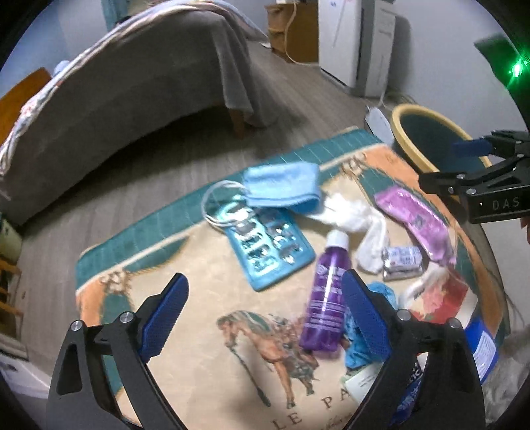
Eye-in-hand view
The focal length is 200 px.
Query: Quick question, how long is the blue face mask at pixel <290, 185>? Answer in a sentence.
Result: I'd say 7.2 centimetres.
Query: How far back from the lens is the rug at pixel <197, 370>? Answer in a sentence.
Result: I'd estimate 14.3 centimetres.
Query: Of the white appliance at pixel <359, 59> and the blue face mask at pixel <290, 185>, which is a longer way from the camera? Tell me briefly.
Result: The white appliance, I'd say.
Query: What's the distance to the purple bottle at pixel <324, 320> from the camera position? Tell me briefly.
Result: Roughly 13.6 centimetres.
